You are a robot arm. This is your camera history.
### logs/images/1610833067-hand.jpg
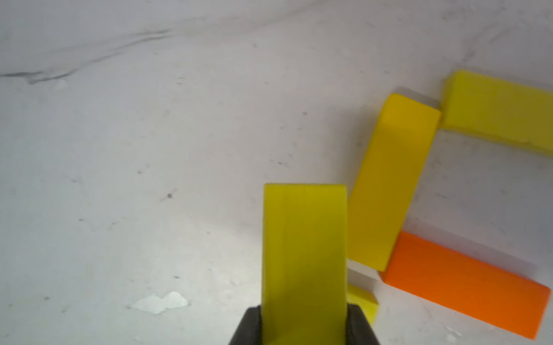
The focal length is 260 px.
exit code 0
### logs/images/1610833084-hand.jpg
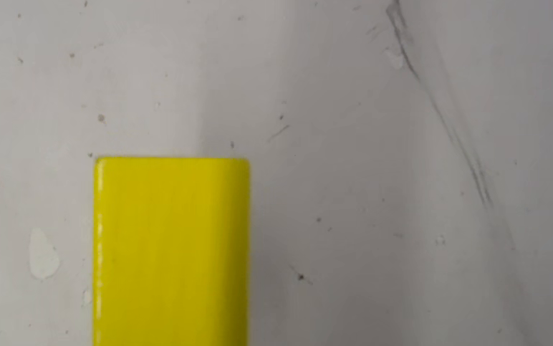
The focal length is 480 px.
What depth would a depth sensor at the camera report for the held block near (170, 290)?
3.0 inches

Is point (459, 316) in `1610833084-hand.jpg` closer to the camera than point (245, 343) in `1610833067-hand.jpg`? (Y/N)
N

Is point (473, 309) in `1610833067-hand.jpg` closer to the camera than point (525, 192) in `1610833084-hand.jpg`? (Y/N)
Y

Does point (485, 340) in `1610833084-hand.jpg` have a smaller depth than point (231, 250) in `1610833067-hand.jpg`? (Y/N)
N

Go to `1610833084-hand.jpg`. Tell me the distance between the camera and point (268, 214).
7.9 inches

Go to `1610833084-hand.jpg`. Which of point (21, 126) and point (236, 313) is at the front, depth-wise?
Point (236, 313)

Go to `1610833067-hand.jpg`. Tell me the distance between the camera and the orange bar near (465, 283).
5.2 inches

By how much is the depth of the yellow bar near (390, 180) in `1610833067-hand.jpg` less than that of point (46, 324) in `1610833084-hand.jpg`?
1.0 inches

